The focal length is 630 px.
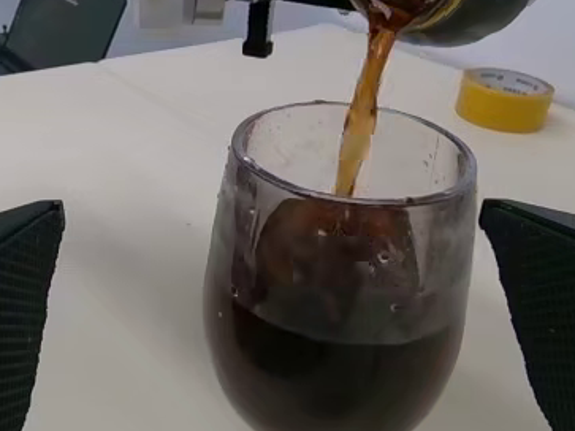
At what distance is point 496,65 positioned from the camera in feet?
2.383

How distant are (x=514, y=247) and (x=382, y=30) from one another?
0.279 ft

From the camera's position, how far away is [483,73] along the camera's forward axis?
64.7cm

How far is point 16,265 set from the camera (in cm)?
7.8

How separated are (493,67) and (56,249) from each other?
0.708 m

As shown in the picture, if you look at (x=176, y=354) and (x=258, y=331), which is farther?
(x=176, y=354)

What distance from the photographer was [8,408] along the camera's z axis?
0.246 feet

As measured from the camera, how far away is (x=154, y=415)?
279 millimetres

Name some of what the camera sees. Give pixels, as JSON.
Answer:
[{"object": "glass", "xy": [336, 305]}]

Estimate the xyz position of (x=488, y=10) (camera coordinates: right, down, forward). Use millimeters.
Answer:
(49, -50, 155)

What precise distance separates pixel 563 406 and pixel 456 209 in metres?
0.066

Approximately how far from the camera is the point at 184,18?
0.636ft

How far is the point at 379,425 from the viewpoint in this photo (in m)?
0.162

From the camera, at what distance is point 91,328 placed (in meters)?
0.317

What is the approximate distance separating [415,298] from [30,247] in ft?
0.309

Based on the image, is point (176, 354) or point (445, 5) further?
point (176, 354)

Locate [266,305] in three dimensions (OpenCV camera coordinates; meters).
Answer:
(-0.005, 0.021, 0.153)
